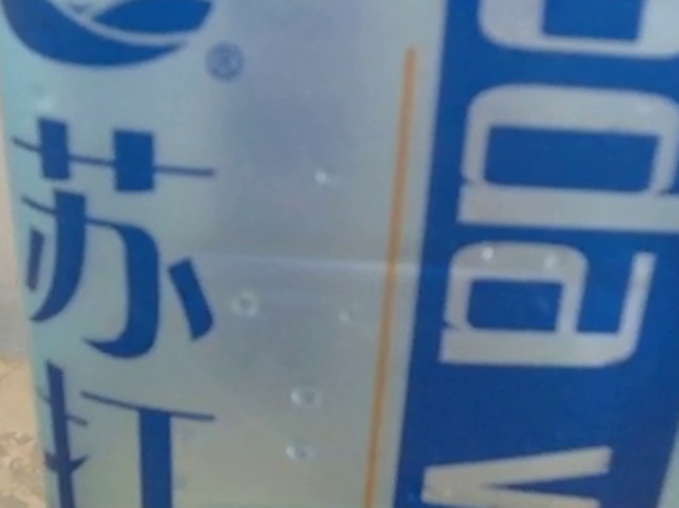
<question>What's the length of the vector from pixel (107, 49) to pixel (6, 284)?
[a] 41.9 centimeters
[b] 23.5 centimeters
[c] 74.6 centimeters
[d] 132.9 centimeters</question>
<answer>[c]</answer>
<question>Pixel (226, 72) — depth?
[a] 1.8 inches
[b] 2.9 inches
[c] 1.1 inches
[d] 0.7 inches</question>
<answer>[a]</answer>
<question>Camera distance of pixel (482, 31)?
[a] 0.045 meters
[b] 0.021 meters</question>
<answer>[a]</answer>
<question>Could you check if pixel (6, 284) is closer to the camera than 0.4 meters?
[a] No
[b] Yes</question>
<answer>[a]</answer>
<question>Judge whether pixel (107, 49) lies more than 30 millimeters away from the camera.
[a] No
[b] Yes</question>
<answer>[b]</answer>
